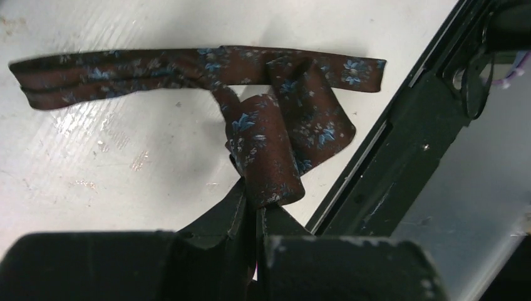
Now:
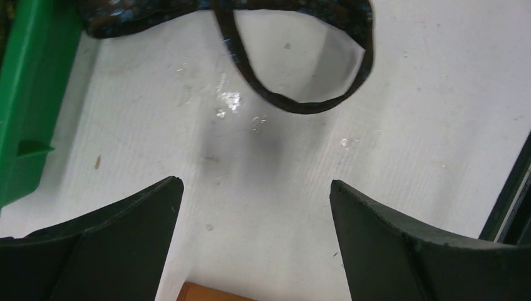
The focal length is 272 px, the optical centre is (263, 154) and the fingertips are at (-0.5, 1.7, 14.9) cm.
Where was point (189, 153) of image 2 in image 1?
[64, 176]
